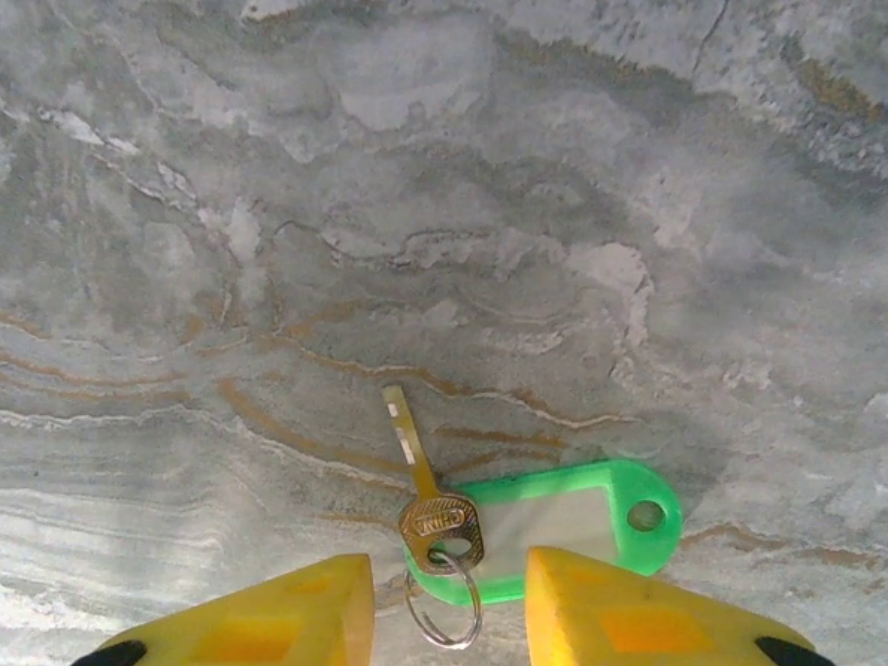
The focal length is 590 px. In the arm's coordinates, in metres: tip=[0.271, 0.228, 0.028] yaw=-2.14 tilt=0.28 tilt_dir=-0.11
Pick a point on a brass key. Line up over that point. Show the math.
Brass key: at (439, 515)
Where the gripper would land: (456, 551)
Gap right in the image: about -0.003 m
Gap up in the image: about 0.006 m
Image right, in the arm's axes = (cos(yaw), sin(yaw)) = (cos(-2.14), sin(-2.14)) = (-0.539, -0.842)
Image up, in the arm's axes = (-sin(yaw), cos(yaw)) = (0.842, -0.539)
Move = gap right * image right + gap up * image up = -0.003 * (-0.539, -0.842) + 0.006 * (0.842, -0.539) = (0.007, -0.001) m
Goal = tip + move = (0.271, 0.228) + (0.007, -0.001) = (0.278, 0.227) m
Length of the move = sqrt(0.007^2 + (-0.001)^2) = 0.007 m
Already lined up (within 0.02 m)? 0.007 < 0.02, so yes
